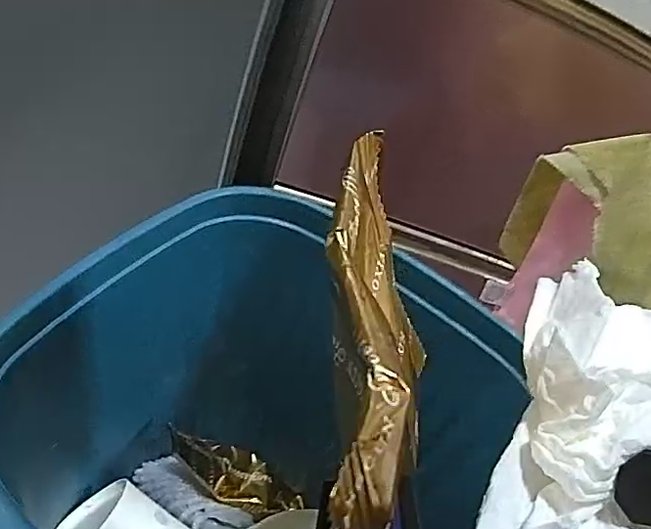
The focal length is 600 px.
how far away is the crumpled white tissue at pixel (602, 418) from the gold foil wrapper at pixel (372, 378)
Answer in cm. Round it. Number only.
6
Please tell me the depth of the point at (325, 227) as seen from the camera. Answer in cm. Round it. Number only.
27
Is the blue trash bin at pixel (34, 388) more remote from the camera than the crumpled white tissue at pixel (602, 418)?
yes
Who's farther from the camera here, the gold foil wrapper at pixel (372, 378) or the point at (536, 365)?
point at (536, 365)
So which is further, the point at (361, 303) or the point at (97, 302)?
point at (97, 302)
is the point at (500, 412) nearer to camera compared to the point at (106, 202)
yes
